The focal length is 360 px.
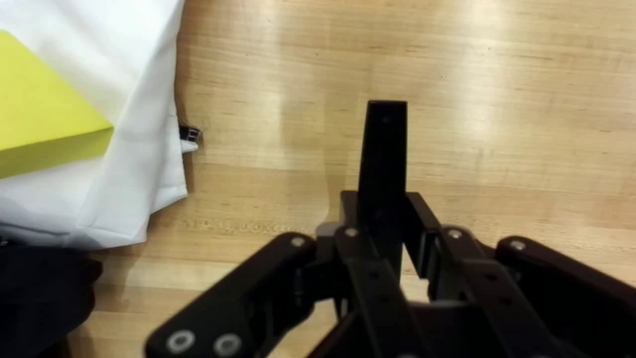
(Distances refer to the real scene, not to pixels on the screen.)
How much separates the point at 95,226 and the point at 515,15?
0.296 metres

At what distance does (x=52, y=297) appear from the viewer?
0.714 feet

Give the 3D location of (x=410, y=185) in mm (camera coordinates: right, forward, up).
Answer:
(66, 264, -5)

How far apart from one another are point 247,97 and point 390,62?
97mm

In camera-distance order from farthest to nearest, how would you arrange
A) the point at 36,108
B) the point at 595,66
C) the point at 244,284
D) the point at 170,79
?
the point at 595,66 > the point at 170,79 > the point at 36,108 > the point at 244,284

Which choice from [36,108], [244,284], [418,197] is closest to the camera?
[244,284]

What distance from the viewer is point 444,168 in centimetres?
26.0

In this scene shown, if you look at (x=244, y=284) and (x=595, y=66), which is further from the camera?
(x=595, y=66)

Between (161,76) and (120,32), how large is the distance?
0.140 feet

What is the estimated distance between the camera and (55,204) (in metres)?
0.225

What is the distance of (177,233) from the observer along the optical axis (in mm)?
275

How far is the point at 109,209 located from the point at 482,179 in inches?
9.91

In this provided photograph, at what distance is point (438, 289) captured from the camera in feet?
0.410

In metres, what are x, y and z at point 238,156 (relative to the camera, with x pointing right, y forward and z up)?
(-0.056, 0.256, 0.016)

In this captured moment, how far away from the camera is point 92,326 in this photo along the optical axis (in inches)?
11.93

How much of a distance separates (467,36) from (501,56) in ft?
0.086

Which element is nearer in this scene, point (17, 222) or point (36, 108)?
point (36, 108)

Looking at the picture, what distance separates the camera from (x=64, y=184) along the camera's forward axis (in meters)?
0.221

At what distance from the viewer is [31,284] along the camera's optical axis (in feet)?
0.687

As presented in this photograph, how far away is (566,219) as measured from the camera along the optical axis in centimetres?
27.3

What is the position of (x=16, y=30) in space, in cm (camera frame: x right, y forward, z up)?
(-17.9, 21.6, 8.8)

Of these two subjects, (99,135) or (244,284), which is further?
(99,135)

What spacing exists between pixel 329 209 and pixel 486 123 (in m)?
0.124
